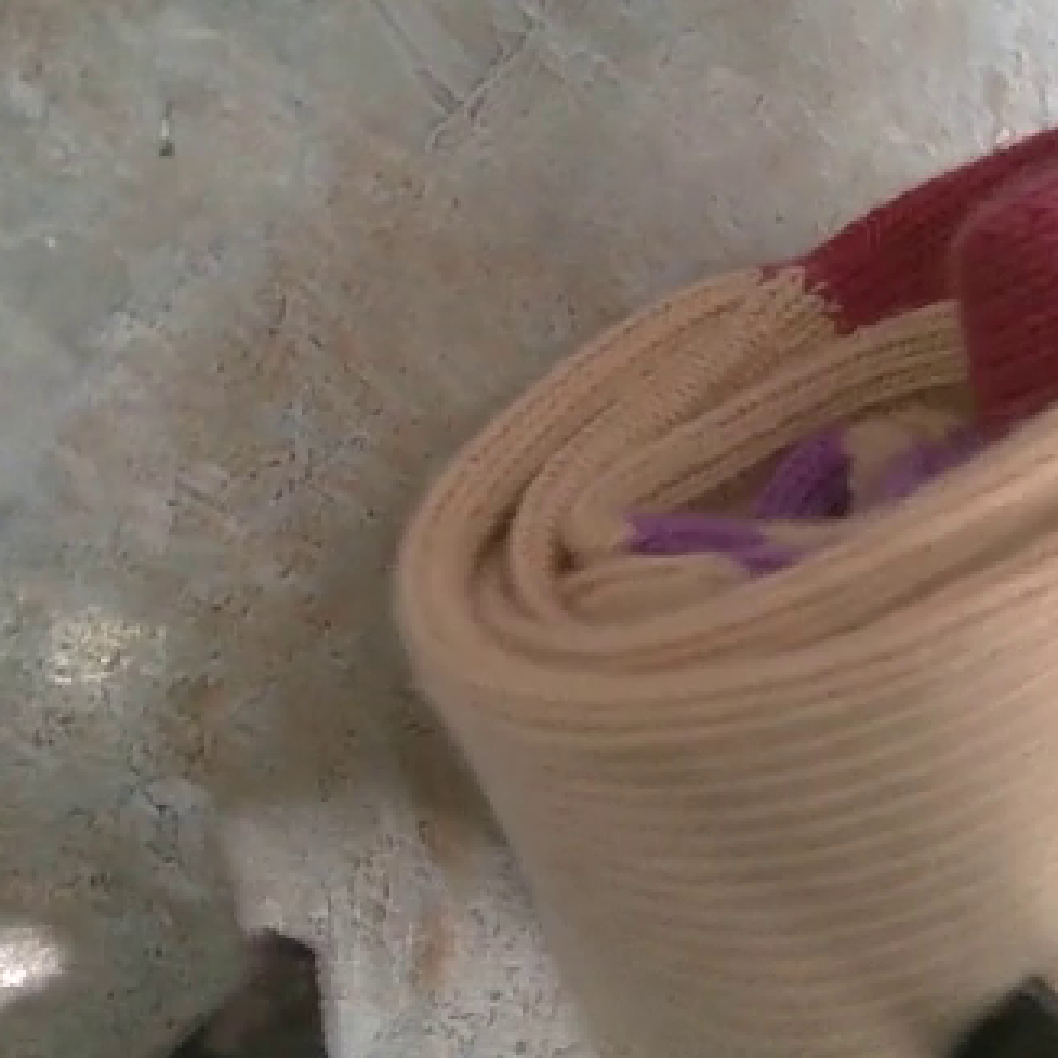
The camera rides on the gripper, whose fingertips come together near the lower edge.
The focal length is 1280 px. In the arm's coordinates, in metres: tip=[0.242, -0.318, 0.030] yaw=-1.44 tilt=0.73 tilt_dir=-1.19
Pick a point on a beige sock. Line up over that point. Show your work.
Beige sock: pixel (881, 767)
Where the gripper would land: (633, 1015)
Offset right in the picture ≈ 0.000 m
Offset up in the picture ≈ 0.028 m
Picture right, in the arm's axes = (cos(yaw), sin(yaw)) = (cos(-1.44), sin(-1.44)) = (0.130, -0.991)
Picture up, in the arm's axes = (-sin(yaw), cos(yaw)) = (0.991, 0.130)
Move = offset right × picture right + offset up × picture up = 0.000 × (0.130, -0.991) + 0.028 × (0.991, 0.130) = (0.028, 0.004) m
New position = tip + move = (0.242, -0.318) + (0.028, 0.004) = (0.270, -0.314) m
Distance to move = √(0.028² + 0.004²) = 0.028 m
Lined up already (within 0.02 m)? 0.028 ≥ 0.02, so no
